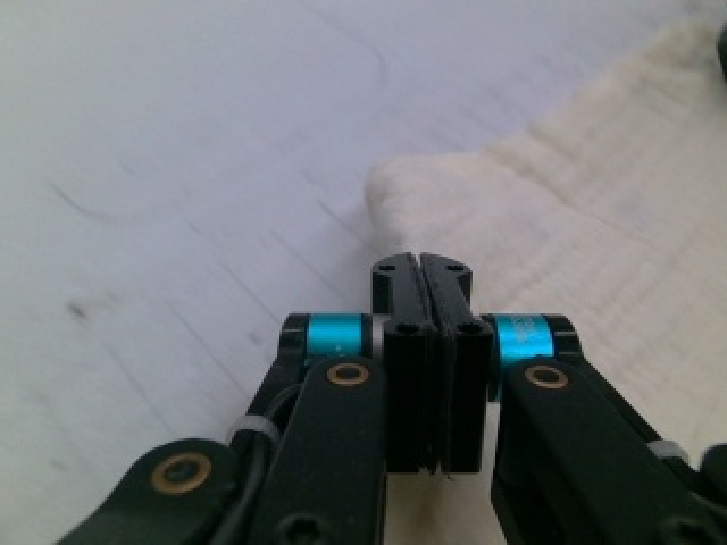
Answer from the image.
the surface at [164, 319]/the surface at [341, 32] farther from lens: The surface at [341, 32]
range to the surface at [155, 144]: 0.185 m
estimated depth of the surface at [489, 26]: 0.246 m
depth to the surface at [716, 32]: 0.253 m
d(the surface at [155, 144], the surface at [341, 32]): 0.107 m
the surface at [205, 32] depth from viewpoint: 0.230 m
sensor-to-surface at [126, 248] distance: 0.157 m
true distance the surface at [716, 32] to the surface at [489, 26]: 0.121 m
